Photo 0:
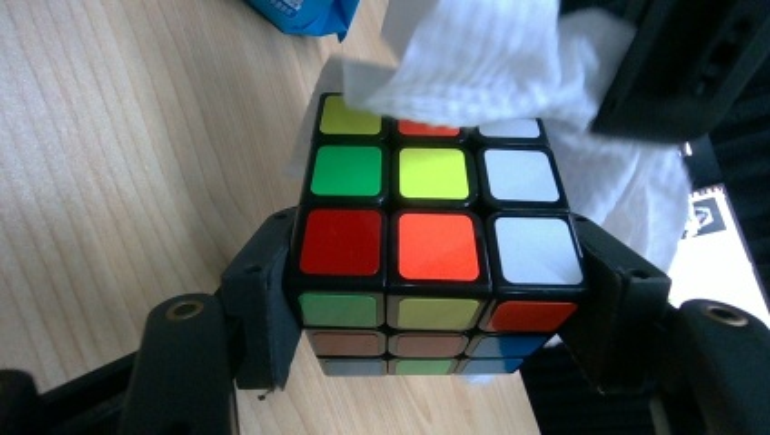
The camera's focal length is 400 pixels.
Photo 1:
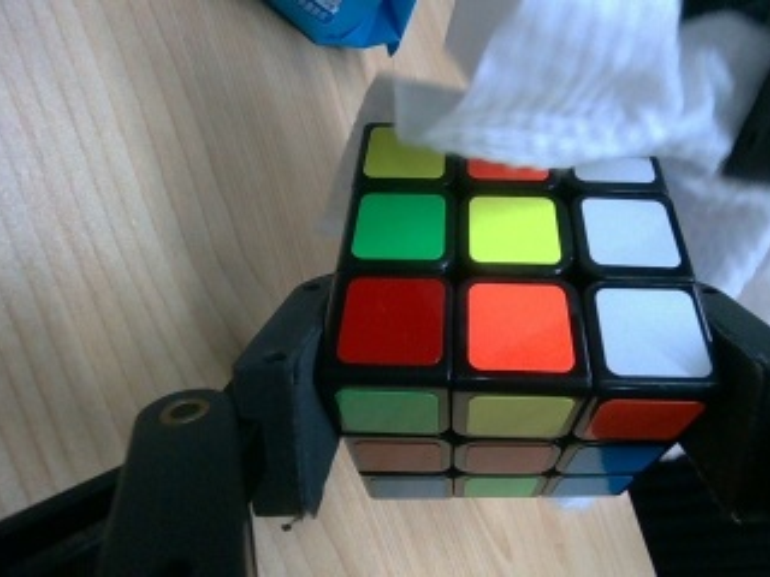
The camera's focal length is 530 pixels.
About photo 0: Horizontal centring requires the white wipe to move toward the left.
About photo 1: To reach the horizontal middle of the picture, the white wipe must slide left.
